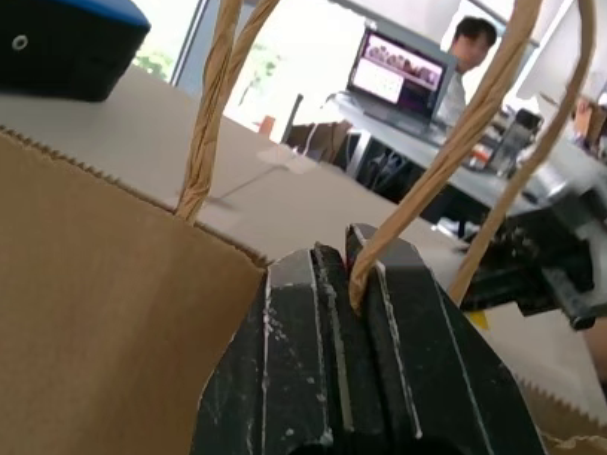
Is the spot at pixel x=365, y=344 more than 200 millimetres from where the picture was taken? no
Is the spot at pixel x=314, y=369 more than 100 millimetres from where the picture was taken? no
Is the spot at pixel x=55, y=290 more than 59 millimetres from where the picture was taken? yes
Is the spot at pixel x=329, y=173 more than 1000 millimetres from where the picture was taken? no
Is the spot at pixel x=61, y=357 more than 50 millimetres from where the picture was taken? yes
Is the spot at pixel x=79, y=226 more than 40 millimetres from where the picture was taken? yes
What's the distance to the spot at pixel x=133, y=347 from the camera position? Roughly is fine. 97 millimetres
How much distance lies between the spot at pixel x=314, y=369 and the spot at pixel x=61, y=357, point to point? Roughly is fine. 56 millimetres
